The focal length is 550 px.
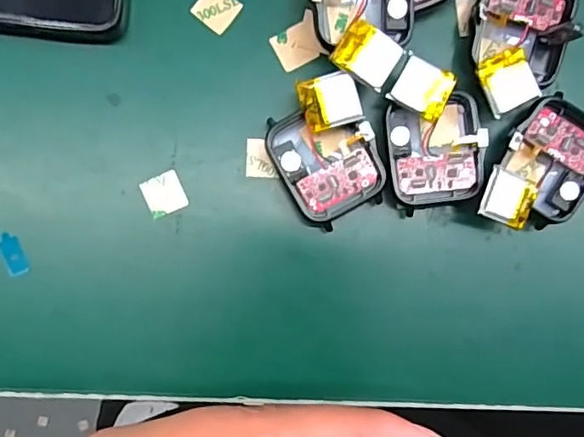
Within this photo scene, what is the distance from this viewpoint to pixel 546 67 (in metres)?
0.23

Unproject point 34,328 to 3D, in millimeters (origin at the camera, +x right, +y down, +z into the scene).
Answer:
(-104, 45, 217)

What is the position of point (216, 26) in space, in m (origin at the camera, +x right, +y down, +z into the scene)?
(-0.030, -0.075, 0.225)

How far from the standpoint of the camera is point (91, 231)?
22.0 centimetres

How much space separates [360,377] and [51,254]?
13.6cm

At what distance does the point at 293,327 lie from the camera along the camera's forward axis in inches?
8.83

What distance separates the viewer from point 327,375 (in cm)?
22.3

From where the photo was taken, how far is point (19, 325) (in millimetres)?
216

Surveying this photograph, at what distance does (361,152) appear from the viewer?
217 millimetres

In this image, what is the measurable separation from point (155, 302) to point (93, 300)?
0.03 metres

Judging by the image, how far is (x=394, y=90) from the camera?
213 mm

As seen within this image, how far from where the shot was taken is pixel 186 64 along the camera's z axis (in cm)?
22.5

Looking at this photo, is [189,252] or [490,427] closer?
[189,252]

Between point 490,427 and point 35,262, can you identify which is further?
point 490,427

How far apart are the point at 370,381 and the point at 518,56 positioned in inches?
5.49

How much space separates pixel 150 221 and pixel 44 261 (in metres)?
0.04

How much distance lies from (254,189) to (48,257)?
8.7 centimetres

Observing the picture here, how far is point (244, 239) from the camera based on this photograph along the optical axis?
22.5 cm

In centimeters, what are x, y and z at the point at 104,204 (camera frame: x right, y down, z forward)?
(-7.5, -0.5, 22.0)

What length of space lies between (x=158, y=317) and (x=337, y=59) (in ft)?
0.40

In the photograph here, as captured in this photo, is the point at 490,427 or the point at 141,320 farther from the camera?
the point at 490,427
